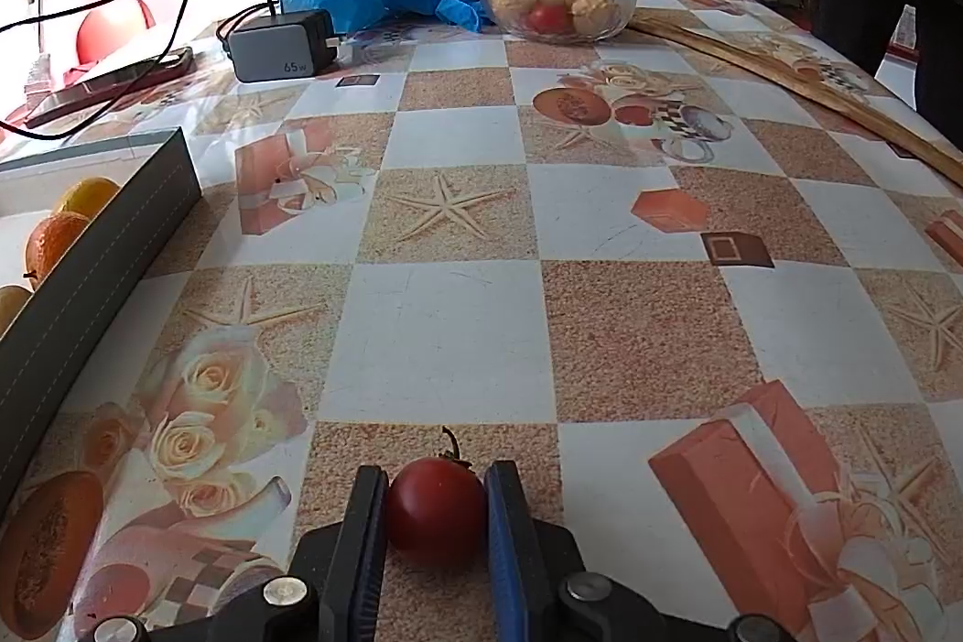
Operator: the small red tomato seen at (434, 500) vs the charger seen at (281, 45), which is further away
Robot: the charger
